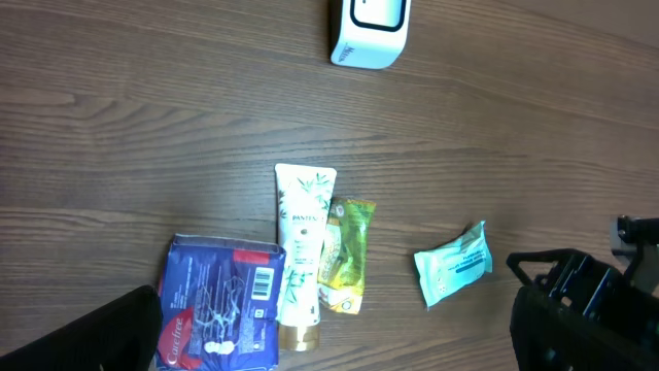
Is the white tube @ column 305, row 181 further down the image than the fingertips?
No
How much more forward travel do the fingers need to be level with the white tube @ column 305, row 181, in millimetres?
Approximately 303 mm
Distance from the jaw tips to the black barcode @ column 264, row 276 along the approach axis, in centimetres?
Approximately 20.3 cm
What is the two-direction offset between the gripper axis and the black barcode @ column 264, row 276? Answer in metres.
Left: 0.070 m, then down: 0.168 m
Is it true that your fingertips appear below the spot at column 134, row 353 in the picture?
No
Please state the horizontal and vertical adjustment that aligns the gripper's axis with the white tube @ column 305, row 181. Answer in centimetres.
Left: 3.2 cm, then down: 10.5 cm
